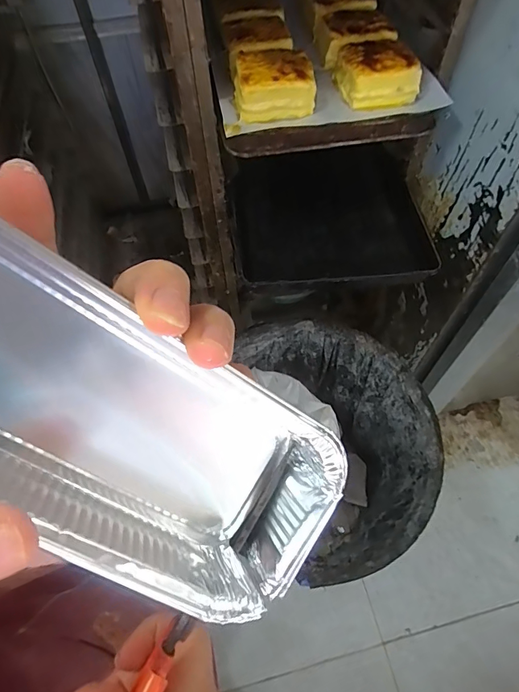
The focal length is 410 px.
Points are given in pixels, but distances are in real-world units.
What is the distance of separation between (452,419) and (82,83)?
1.59m

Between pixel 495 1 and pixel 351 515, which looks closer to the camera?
pixel 495 1

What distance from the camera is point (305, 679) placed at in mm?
1057

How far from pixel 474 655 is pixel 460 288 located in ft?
3.21

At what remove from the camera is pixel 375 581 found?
1191 millimetres

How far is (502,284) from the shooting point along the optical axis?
76.8cm

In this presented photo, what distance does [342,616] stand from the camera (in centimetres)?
114.3

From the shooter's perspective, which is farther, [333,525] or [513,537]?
[513,537]

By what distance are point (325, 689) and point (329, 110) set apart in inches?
52.80

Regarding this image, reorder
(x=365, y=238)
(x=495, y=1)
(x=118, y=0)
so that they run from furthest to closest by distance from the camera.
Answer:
(x=118, y=0)
(x=365, y=238)
(x=495, y=1)

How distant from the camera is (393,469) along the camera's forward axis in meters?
0.91

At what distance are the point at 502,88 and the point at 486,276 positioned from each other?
31.2 cm

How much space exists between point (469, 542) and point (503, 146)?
1080mm

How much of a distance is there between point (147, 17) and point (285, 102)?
1.068 ft

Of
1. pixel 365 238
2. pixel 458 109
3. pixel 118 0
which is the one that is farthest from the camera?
pixel 118 0

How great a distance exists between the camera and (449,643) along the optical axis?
1090mm

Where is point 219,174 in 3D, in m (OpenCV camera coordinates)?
(-0.083, -0.355, 0.852)

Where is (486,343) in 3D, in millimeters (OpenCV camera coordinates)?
(500, -5, 899)

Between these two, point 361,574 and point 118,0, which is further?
point 118,0

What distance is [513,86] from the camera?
0.64 meters

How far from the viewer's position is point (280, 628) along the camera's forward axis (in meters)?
1.14

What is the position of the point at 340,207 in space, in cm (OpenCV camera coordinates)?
(18.3, -31.5, 93.3)

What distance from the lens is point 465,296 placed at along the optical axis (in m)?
0.85
